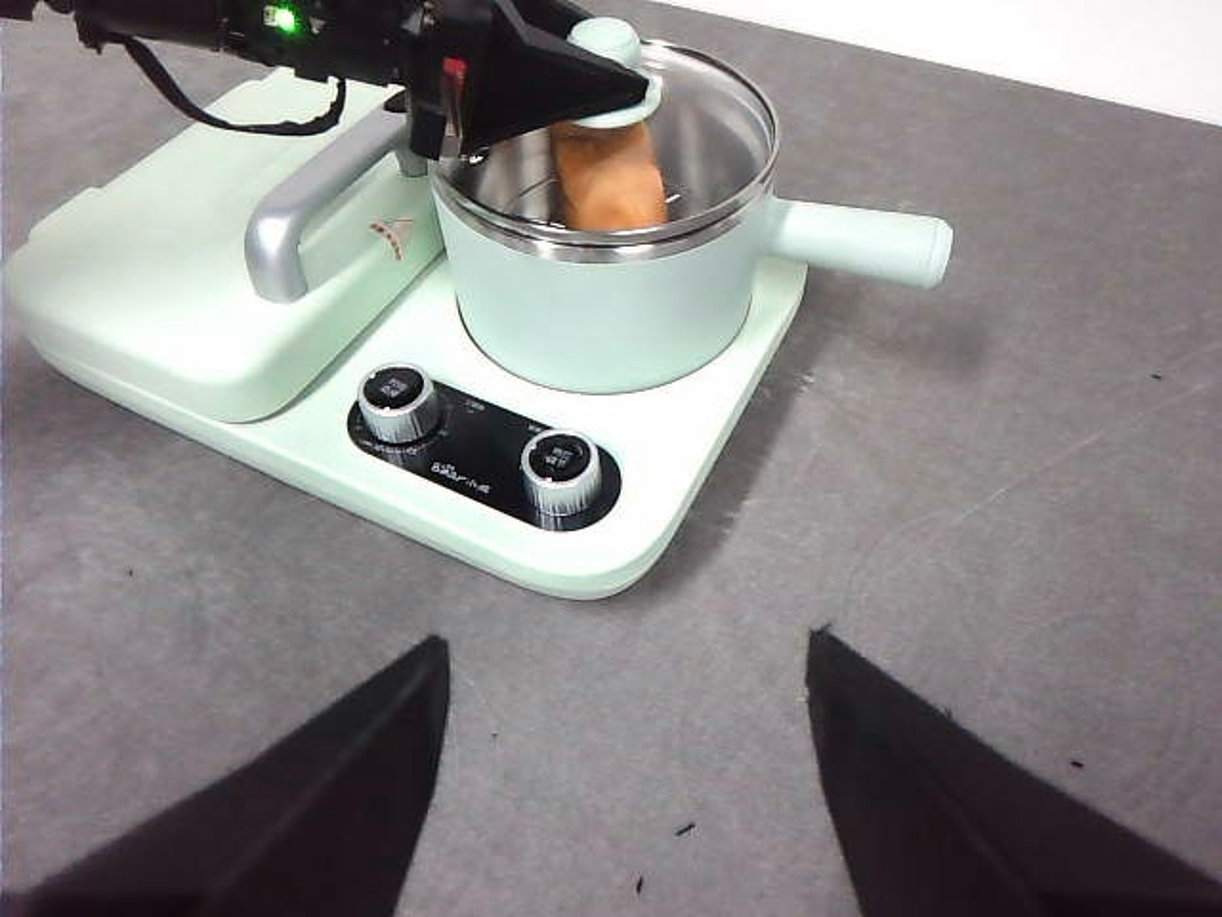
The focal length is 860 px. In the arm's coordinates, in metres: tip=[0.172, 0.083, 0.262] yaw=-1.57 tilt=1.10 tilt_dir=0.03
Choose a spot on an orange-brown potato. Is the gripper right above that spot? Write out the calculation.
Orange-brown potato: at (611, 176)
Going straight down, the gripper lands: below the image
Gap right in the image ≈ -0.013 m
Gap up in the image ≈ 0.286 m
Image right, in the arm's axes = (cos(yaw), sin(yaw)) = (cos(-1.57), sin(-1.57)) = (0.001, -1.000)
Image up, in the arm's axes = (-sin(yaw), cos(yaw)) = (1.000, 0.001)
Move = gap right * image right + gap up * image up = -0.013 * (0.001, -1.000) + 0.286 * (1.000, 0.001) = (0.286, 0.013) m
Target = tip + move = (0.172, 0.083) + (0.286, 0.013) = (0.458, 0.096) m
Length of the move = sqrt(0.286^2 + 0.013^2) = 0.286 m
Lined up (within 0.02 m)? 0.286 >= 0.02, so no
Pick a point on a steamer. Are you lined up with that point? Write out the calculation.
Steamer: at (611, 308)
Going straight down, the gripper lands: below the image
Gap right in the image ≈ -0.014 m
Gap up in the image ≈ 0.230 m
Image right, in the arm's axes = (cos(yaw), sin(yaw)) = (cos(-1.57), sin(-1.57)) = (0.001, -1.000)
Image up, in the arm's axes = (-sin(yaw), cos(yaw)) = (1.000, 0.001)
Move = gap right * image right + gap up * image up = -0.014 * (0.001, -1.000) + 0.230 * (1.000, 0.001) = (0.230, 0.014) m
Target = tip + move = (0.172, 0.083) + (0.230, 0.014) = (0.402, 0.097) m
Length of the move = sqrt(0.230^2 + 0.014^2) = 0.230 m
Lined up (within 0.02 m)? 0.230 >= 0.02, so no
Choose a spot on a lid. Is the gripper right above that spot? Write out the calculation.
Lid: at (711, 113)
Going straight down, the gripper lands: below the image
Gap right in the image ≈ 0.033 m
Gap up in the image ≈ 0.338 m
Image right, in the arm's axes = (cos(yaw), sin(yaw)) = (cos(-1.57), sin(-1.57)) = (0.001, -1.000)
Image up, in the arm's axes = (-sin(yaw), cos(yaw)) = (1.000, 0.001)
Move = gap right * image right + gap up * image up = 0.033 * (0.001, -1.000) + 0.338 * (1.000, 0.001) = (0.338, -0.033) m
Target = tip + move = (0.172, 0.083) + (0.338, -0.033) = (0.510, 0.050) m
Length of the move = sqrt(0.338^2 + (-0.033)^2) = 0.340 m
Lined up (within 0.02 m)? 0.340 >= 0.02, so no
